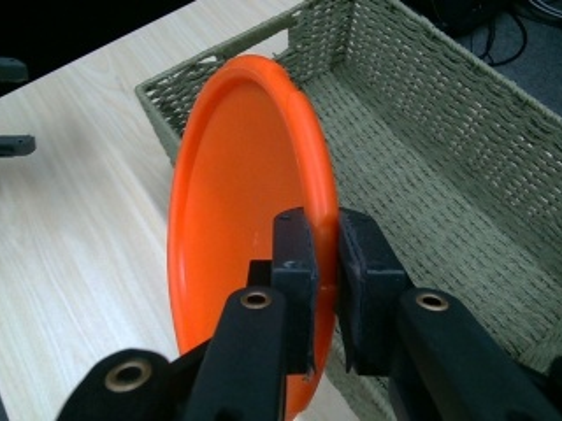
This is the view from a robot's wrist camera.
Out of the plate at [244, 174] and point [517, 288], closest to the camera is the plate at [244, 174].
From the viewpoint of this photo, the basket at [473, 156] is 0.399 m away.
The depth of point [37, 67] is 0.733 m.
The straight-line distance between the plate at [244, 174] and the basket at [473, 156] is 0.303 m.
